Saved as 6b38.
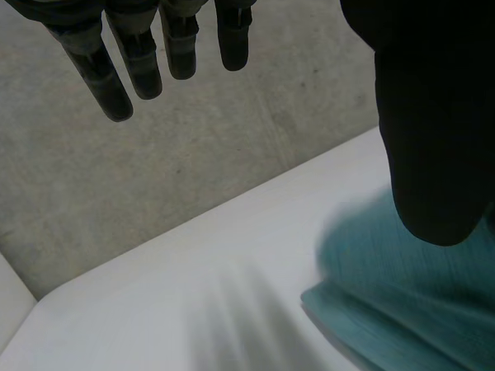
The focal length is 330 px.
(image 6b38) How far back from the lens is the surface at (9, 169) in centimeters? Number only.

57.6

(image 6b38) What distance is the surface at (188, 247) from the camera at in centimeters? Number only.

53.9

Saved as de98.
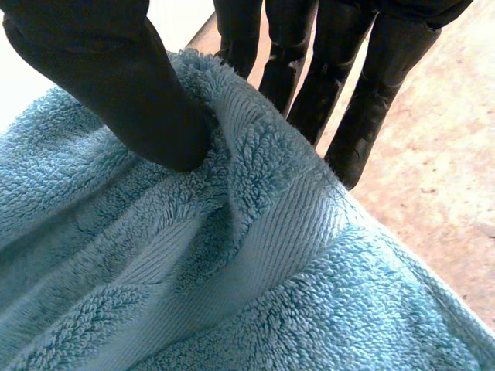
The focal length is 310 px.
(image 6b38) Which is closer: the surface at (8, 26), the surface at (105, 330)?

surface at (105, 330)

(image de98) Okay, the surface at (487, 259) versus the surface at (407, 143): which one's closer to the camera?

surface at (487, 259)

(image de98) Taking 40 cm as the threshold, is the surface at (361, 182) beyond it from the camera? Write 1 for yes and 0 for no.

1

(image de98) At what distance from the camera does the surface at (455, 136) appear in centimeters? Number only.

61.9

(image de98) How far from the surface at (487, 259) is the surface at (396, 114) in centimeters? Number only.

33.5

